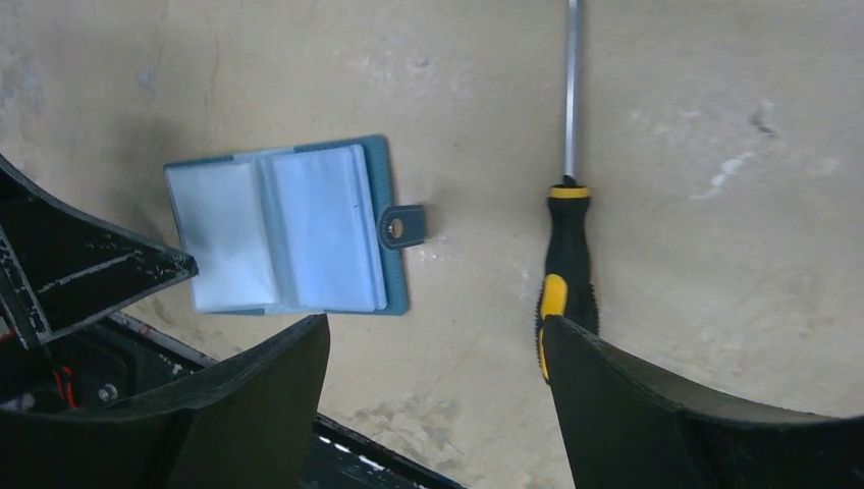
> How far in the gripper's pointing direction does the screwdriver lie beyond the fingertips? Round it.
About 4 centimetres
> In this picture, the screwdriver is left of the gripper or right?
Right
